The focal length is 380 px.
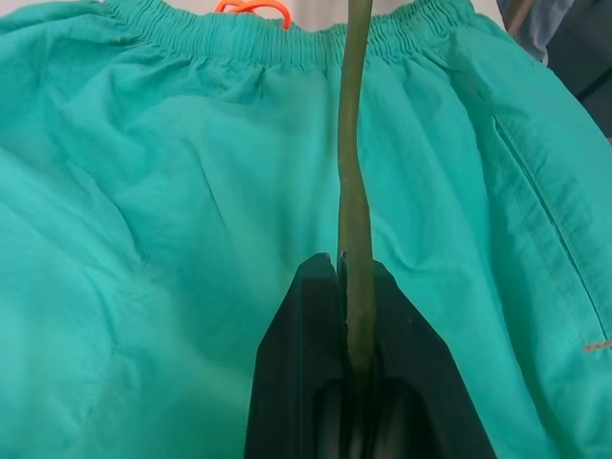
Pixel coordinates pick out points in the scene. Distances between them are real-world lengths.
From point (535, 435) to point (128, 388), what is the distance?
0.146 m

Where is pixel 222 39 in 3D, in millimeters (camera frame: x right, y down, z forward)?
(-47, -110, 214)

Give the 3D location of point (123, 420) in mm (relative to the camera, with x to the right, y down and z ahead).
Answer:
(-66, 69, 138)

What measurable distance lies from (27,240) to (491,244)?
0.199m

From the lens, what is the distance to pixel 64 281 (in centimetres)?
15.4

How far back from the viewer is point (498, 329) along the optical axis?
14.2cm

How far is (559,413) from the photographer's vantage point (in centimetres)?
12.7

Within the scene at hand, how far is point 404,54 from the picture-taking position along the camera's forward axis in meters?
0.206

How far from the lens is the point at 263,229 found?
15.8 centimetres

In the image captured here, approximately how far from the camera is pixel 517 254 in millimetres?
151

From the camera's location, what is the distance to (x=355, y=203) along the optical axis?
0.263ft

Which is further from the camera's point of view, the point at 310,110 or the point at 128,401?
the point at 310,110

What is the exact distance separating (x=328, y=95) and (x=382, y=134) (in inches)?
1.60

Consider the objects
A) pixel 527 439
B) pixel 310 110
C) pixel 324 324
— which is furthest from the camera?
pixel 310 110

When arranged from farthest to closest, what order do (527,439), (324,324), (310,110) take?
(310,110) > (527,439) > (324,324)

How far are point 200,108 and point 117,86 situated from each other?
5.6 centimetres

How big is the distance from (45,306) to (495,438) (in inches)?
6.92

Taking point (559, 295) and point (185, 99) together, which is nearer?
point (559, 295)

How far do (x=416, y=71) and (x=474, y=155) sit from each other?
0.058m

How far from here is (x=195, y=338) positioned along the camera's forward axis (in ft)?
0.469

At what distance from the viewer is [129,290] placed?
15.2 cm

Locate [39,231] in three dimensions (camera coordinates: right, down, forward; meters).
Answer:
(-0.115, 0.000, 0.163)
